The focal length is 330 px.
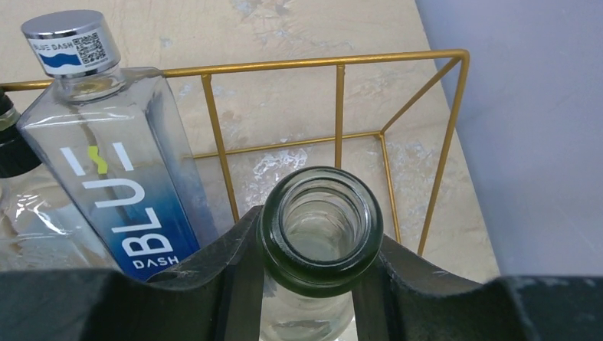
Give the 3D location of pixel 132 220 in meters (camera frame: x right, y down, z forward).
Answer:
(-0.102, 0.030, 0.202)

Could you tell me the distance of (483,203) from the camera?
0.41 metres

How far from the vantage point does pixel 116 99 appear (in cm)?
16.6

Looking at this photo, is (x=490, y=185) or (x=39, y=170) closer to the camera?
(x=39, y=170)

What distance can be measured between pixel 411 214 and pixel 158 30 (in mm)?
394

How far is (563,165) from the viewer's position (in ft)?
0.99

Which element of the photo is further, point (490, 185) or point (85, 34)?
point (490, 185)

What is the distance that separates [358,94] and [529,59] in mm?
185

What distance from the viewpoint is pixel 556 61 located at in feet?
0.94

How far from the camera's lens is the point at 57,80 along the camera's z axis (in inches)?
6.34

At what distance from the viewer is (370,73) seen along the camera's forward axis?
0.43 m

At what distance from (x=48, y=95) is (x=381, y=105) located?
1.137 feet

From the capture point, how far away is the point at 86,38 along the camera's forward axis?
0.498ft

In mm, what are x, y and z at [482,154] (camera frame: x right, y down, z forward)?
(230, -20, 415)

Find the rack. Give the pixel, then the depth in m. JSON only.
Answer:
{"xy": [338, 107], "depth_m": 0.228}

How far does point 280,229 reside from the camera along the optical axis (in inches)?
4.16

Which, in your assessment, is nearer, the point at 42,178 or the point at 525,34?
the point at 42,178

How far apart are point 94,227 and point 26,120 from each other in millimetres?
73

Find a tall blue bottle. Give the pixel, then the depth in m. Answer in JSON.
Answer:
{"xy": [126, 214], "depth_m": 0.199}

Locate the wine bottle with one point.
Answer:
(317, 245)
